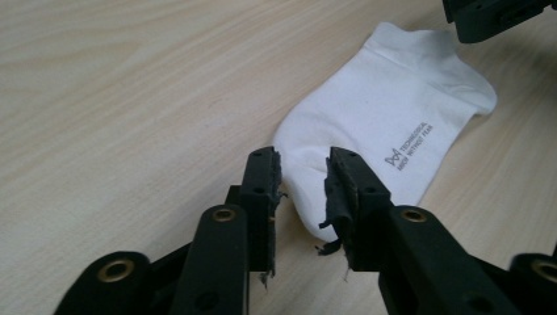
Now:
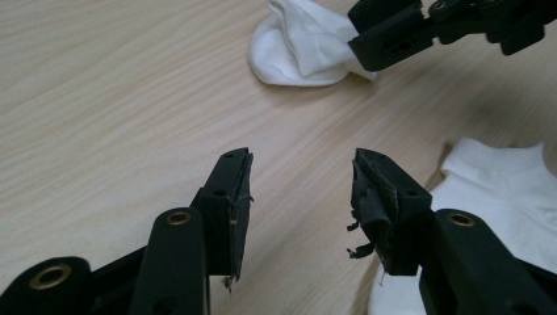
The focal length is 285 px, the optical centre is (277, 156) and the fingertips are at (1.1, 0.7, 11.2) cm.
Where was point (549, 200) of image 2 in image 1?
[457, 80]
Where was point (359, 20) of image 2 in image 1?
out of view
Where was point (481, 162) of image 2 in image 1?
[397, 44]
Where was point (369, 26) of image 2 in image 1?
out of view
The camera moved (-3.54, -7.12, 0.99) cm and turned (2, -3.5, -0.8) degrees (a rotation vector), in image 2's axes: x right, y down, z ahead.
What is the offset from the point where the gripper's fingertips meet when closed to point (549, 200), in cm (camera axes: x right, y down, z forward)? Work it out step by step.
Match in image 1: (457, 80)
Lens distortion: small
With the camera's turn undone = (457, 80) rotated by (-2, 3.5, 0.8) degrees = (482, 90)
Disparity in y = 90 − 200 = -110 px
Pixels from centre = 90 − 156 = -66 px
Depth = (focal length × move down − pixels from centre × move ahead) / disparity = (285 × (-7.12) − (-66) × 0.99) / (-110) = (-2029.2 − (-65.34)) / (-110) = -1963.86 / (-110) = 17.9 cm
Right of the camera ≈ 17.3 cm
Down from the camera ≈ 2.7 cm
Offset = (right, down, depth) − fingertips = (17.3, 2.7, 17.9) − (1.1, 0.7, 11.2) = (16.2, 2.0, 6.7) cm
Between the fingers? no
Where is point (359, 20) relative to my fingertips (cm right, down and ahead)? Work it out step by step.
Match in image 1: out of view, so can't triangulate
Depth by eye ≈ 18.0 cm
Right of the camera = (x − centre x) × depth / focal length = (359 − 277) × 18.0 / 285 = 5.2 cm
Down from the camera = (y − centre y) × depth / focal length = (20 − 156) × 18.0 / 285 = -8.6 cm
Offset = (right, down, depth) − fingertips = (5.2, -8.6, 18.0) − (1.1, 0.7, 11.2) = (4.1, -9.3, 6.8) cm
Between the fingers? no
